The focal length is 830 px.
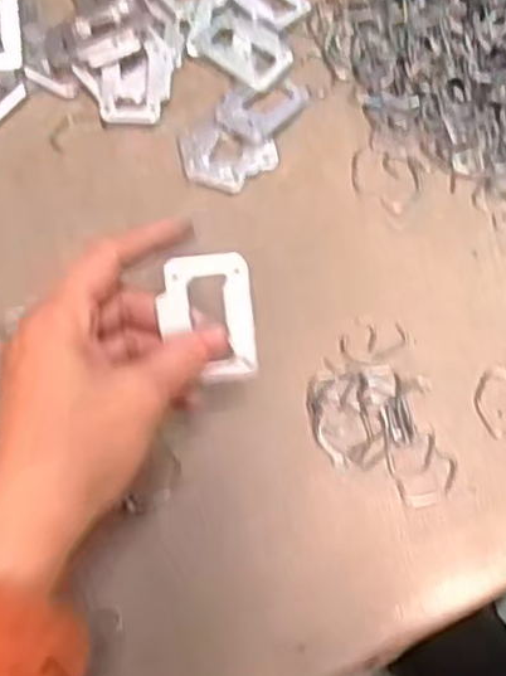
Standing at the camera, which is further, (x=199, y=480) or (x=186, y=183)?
(x=186, y=183)

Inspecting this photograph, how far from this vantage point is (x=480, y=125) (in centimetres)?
46.5

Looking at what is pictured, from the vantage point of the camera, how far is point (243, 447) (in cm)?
40.1

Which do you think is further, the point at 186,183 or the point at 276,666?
the point at 186,183

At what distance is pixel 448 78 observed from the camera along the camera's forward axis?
471mm

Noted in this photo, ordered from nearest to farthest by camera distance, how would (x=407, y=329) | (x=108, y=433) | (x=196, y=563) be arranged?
(x=108, y=433) → (x=196, y=563) → (x=407, y=329)

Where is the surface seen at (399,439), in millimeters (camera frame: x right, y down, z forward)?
(72, 50, 400)

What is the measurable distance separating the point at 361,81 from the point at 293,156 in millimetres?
65

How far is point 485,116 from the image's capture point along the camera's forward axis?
0.47m

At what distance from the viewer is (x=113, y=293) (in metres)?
0.33

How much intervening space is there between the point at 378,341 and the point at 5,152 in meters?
0.23

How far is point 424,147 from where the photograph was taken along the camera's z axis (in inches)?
18.31

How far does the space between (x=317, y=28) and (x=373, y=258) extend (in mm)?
159

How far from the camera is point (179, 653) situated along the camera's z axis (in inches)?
14.49

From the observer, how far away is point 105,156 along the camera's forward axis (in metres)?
0.47

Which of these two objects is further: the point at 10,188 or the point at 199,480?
the point at 10,188

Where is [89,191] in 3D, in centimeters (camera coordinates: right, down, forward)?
(-8.9, -8.0, 46.1)

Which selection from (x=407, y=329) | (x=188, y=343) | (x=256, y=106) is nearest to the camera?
(x=188, y=343)

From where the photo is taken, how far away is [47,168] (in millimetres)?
468

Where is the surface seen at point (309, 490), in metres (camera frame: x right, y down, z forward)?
(0.027, 0.072, 0.393)

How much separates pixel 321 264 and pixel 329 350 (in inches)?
1.96

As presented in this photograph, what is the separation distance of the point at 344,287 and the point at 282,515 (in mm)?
123
